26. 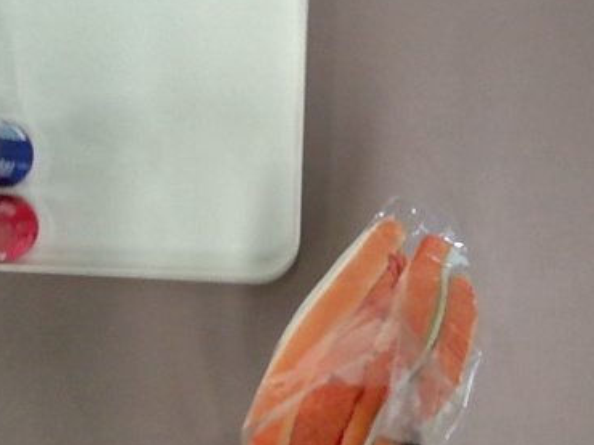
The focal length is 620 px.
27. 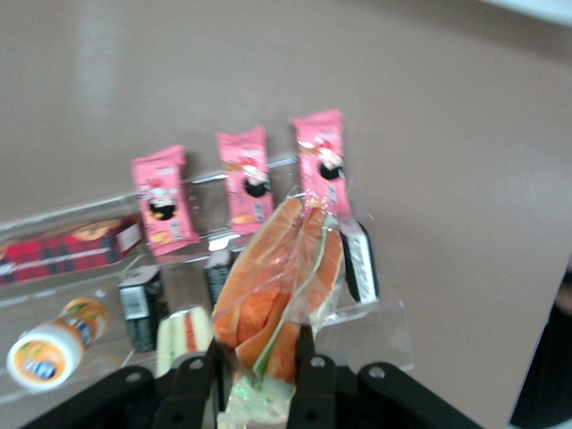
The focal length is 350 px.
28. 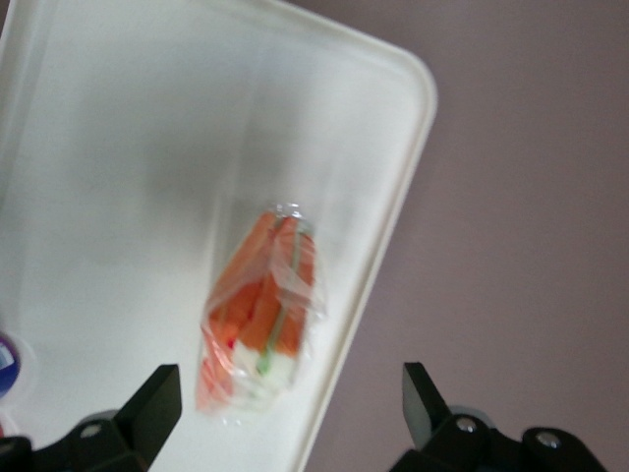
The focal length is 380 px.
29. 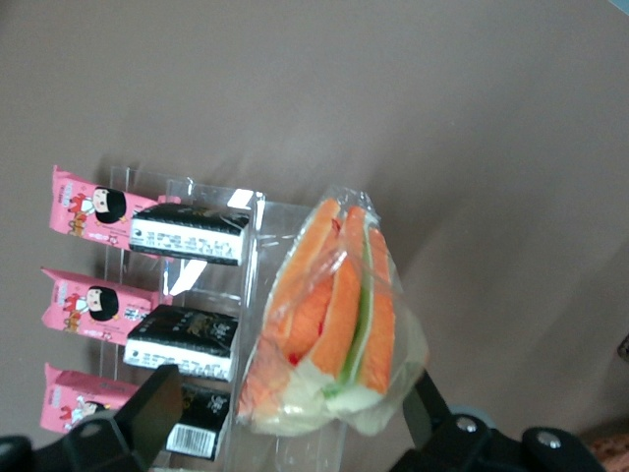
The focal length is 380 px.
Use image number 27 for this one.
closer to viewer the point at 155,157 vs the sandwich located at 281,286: the sandwich located at 281,286
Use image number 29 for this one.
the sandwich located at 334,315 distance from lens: 150 millimetres
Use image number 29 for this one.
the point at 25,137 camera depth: 383 millimetres
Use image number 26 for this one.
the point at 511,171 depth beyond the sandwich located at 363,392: 312 millimetres
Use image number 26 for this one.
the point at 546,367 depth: 451 millimetres
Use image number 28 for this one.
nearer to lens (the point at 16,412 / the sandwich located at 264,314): the sandwich located at 264,314
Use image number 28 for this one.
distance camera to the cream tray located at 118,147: 247 millimetres
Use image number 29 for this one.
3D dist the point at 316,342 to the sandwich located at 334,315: 14 millimetres
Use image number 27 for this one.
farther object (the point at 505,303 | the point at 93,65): the point at 505,303
